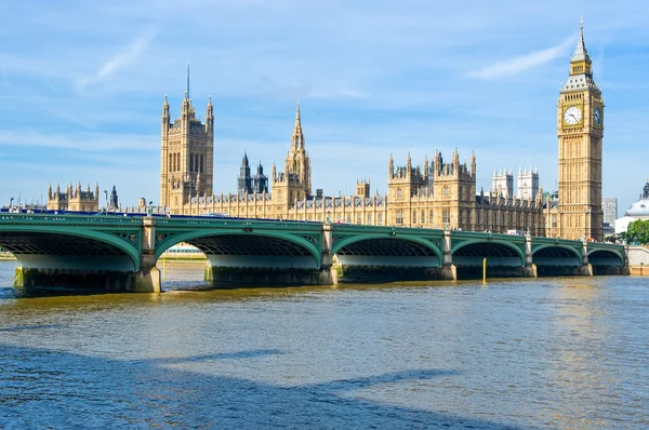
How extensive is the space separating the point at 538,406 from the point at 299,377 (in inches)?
347

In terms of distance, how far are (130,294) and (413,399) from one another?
38897mm

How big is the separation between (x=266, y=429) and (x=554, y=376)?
12.9 m

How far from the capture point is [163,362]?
117 ft

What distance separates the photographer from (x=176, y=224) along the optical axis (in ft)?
222

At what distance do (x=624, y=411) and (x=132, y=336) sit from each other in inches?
912

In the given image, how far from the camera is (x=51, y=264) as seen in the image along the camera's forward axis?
239 ft

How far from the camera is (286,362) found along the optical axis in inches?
1427

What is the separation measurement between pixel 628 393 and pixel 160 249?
4205 centimetres

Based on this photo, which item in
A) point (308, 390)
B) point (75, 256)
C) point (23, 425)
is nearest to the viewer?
point (23, 425)

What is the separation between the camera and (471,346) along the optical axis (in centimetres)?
4150

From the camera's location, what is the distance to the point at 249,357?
122ft

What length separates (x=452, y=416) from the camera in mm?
27453

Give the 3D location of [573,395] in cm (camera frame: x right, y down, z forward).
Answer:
(835, 607, 3039)

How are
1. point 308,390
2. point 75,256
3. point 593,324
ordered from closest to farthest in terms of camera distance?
point 308,390 → point 593,324 → point 75,256

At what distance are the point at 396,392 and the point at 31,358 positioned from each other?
1515 centimetres

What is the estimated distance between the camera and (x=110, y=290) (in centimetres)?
6750

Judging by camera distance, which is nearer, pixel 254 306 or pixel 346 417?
pixel 346 417

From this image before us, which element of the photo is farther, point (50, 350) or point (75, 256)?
point (75, 256)

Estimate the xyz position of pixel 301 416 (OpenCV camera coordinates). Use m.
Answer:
(-0.70, 6.05, 27.22)

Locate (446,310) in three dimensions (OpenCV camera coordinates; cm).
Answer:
(786, 618, 5859)

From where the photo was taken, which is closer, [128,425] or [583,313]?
[128,425]

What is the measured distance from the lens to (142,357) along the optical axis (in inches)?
1454
